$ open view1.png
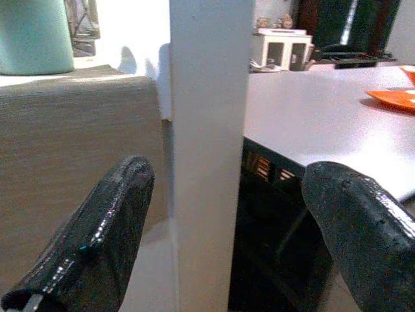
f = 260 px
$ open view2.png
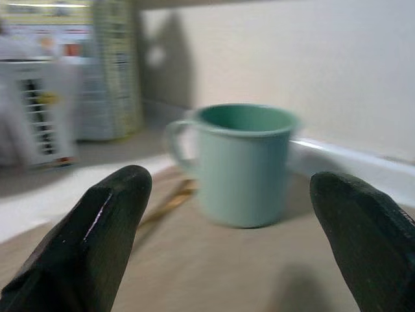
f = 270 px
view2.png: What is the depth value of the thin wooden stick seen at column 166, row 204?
0.235 m
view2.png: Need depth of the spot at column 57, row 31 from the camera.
0.300 m
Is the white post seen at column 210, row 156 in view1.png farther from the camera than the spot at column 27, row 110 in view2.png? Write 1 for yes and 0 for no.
1
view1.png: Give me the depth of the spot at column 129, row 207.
0.075 m
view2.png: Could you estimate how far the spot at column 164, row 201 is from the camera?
0.239 m
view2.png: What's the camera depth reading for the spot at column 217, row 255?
0.185 m
